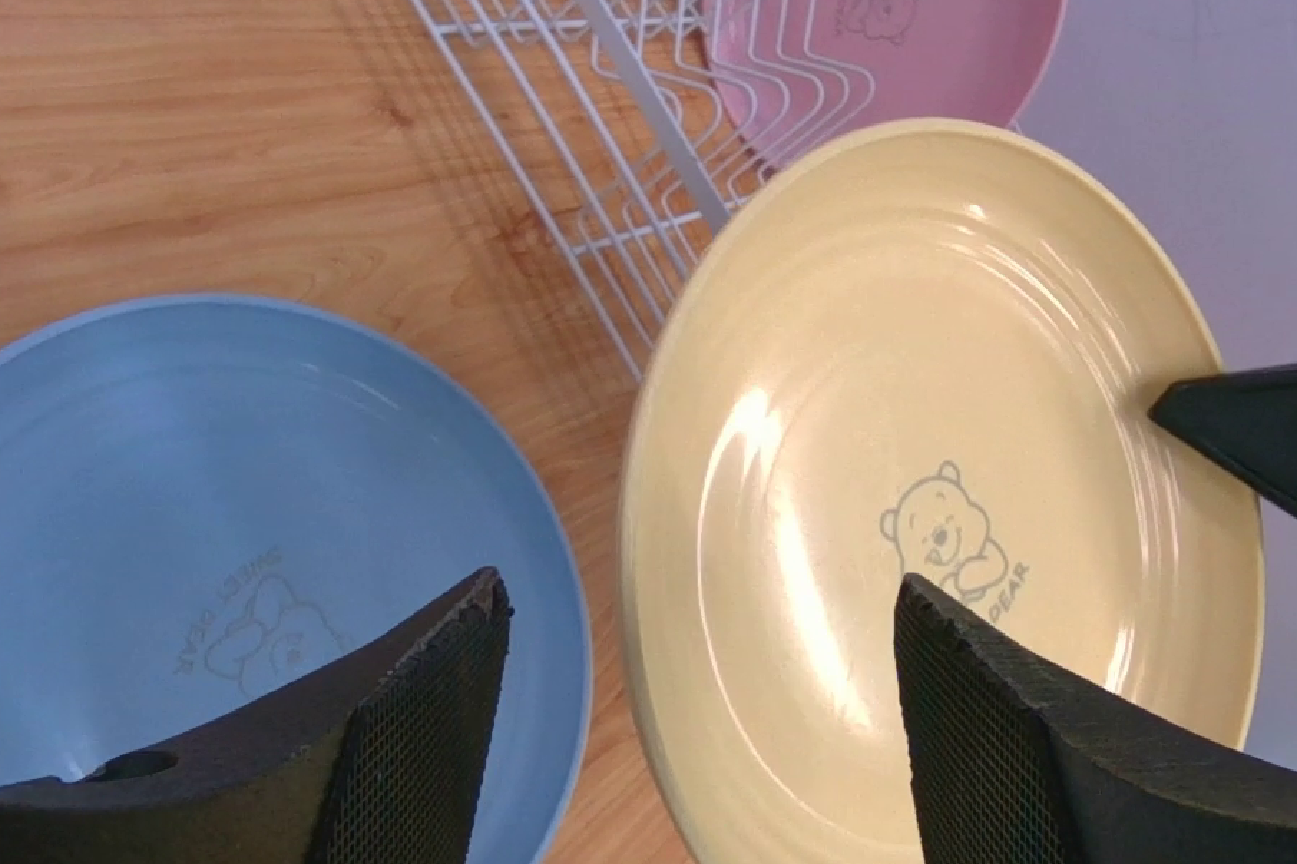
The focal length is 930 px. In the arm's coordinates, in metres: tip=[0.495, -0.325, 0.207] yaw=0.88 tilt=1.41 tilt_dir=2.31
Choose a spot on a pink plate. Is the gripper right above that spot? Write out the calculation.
Pink plate: at (892, 17)
Spot straight below the gripper: (288, 761)
Gap right in the image ≈ 0.192 m
Gap up in the image ≈ 0.397 m
Image right, in the arm's axes = (cos(yaw), sin(yaw)) = (cos(0.88), sin(0.88)) = (0.637, 0.771)
Image up, in the arm's axes = (-sin(yaw), cos(yaw)) = (-0.771, 0.637)
Move = gap right * image right + gap up * image up = 0.192 * (0.637, 0.771) + 0.397 * (-0.771, 0.637) = (-0.184, 0.401) m
Target = tip + move = (0.495, -0.325) + (-0.184, 0.401) = (0.311, 0.076) m
Length of the move = sqrt((-0.184)^2 + 0.401^2) = 0.441 m
Lined up (within 0.02 m)? 0.441 >= 0.02, so no
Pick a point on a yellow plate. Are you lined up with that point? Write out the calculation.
Yellow plate: at (892, 381)
Spot straight below the gripper: (288, 761)
Gap right in the image ≈ 0.066 m
Gap up in the image ≈ 0.074 m
Image right, in the arm's axes = (cos(yaw), sin(yaw)) = (cos(0.88), sin(0.88)) = (0.637, 0.771)
Image up, in the arm's axes = (-sin(yaw), cos(yaw)) = (-0.771, 0.637)
Move = gap right * image right + gap up * image up = 0.066 * (0.637, 0.771) + 0.074 * (-0.771, 0.637) = (-0.015, 0.098) m
Target = tip + move = (0.495, -0.325) + (-0.015, 0.098) = (0.480, -0.227) m
Length of the move = sqrt((-0.015)^2 + 0.098^2) = 0.099 m
Lined up (within 0.02 m)? 0.099 >= 0.02, so no
